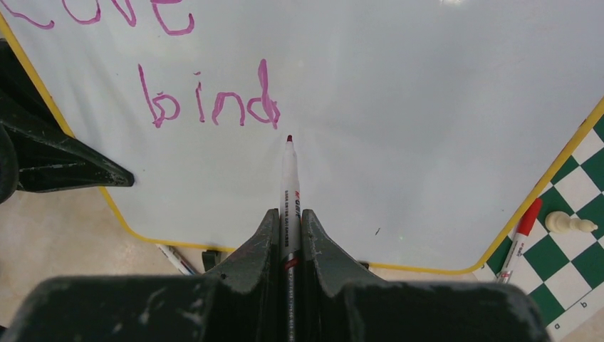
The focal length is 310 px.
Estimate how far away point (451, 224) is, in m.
0.26
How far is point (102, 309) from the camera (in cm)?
3.1
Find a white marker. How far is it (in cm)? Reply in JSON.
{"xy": [290, 236], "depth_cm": 10.6}
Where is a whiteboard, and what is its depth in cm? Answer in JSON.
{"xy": [433, 95], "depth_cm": 18.2}
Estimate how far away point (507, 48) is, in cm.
16.1
